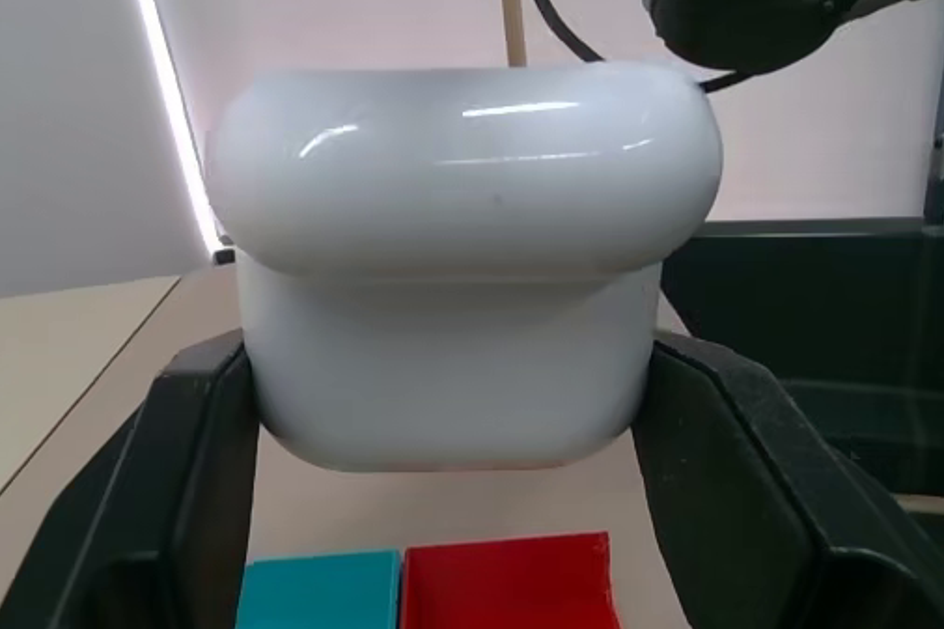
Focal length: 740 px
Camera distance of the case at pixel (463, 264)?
7 centimetres
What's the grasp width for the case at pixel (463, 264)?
5 centimetres
